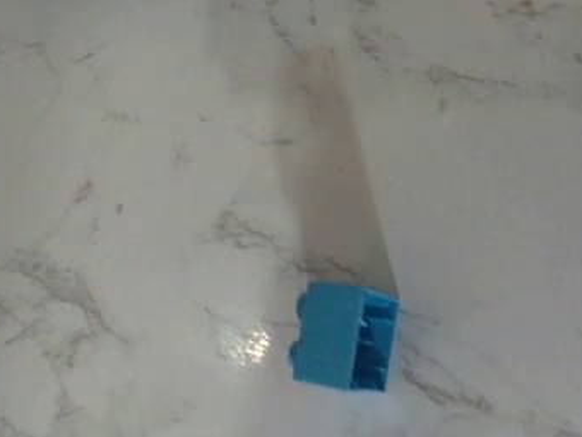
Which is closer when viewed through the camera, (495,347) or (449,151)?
(495,347)

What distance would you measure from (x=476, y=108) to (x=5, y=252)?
23.5 cm

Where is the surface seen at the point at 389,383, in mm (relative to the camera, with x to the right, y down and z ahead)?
(32, 55, 225)

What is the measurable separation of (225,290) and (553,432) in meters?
0.126

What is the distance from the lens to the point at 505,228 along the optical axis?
22.0 centimetres

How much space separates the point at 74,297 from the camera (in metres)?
0.302

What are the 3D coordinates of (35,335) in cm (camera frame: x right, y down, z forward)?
(-12.2, 5.6, 30.9)

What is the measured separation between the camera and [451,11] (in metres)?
0.246

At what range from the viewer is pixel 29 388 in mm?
303

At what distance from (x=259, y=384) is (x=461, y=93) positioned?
0.410ft

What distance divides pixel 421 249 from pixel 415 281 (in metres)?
0.011

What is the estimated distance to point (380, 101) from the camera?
0.823ft

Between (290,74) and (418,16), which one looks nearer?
(418,16)

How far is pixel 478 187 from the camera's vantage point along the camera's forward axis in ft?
0.744

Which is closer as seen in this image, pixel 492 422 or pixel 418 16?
pixel 492 422

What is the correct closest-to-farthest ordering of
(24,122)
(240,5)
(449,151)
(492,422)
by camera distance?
(492,422) < (449,151) < (240,5) < (24,122)

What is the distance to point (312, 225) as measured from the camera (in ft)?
0.828

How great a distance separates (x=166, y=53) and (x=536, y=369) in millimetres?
204

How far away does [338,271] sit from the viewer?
0.243 metres

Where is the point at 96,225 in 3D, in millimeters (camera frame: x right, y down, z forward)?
(-90, 3, 305)

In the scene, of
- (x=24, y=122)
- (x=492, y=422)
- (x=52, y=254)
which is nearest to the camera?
(x=492, y=422)

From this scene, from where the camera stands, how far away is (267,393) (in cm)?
24.5

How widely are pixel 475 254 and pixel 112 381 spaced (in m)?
0.158
